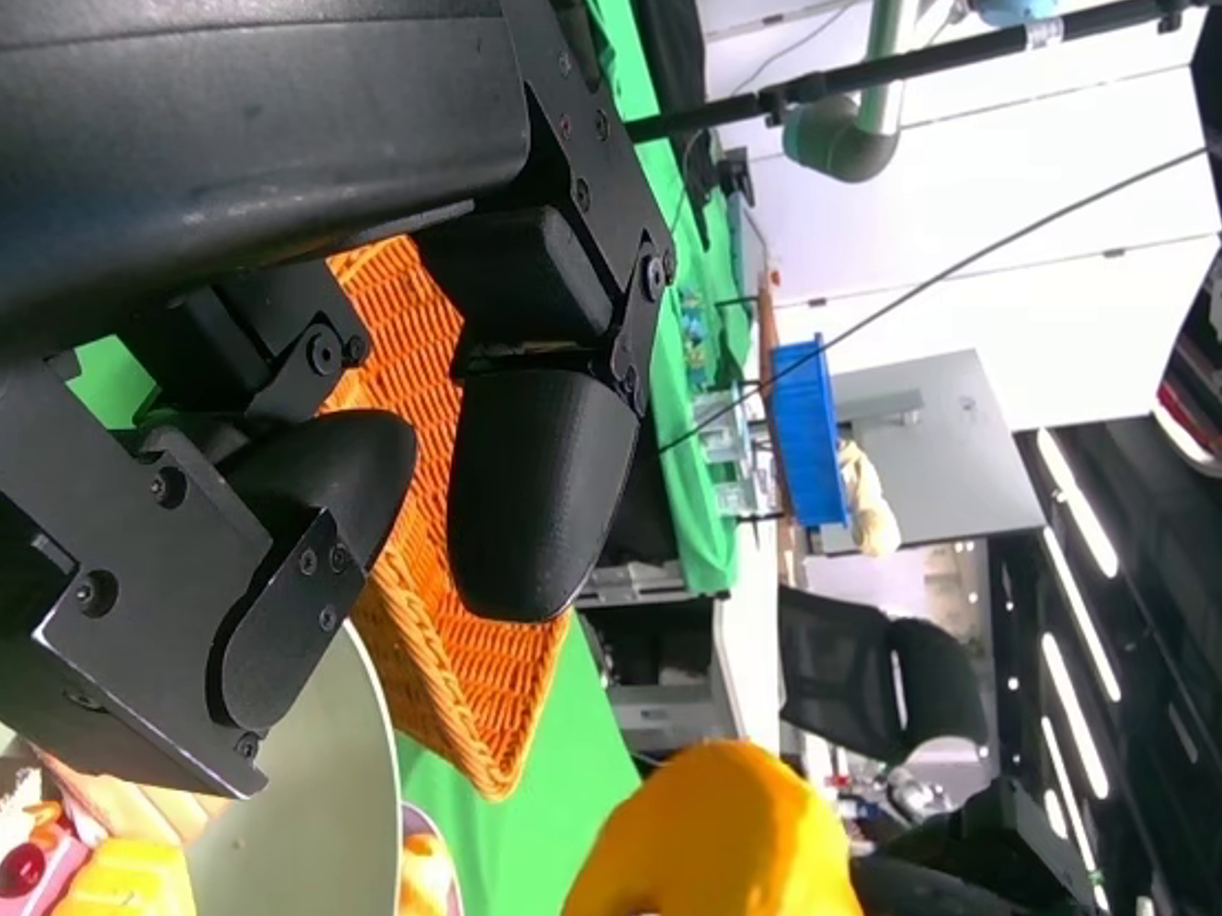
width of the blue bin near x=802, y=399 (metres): 0.077
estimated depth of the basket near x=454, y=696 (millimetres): 413
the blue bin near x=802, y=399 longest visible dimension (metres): 0.262
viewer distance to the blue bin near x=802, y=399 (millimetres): 1185
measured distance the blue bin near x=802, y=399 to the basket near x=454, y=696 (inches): 34.6
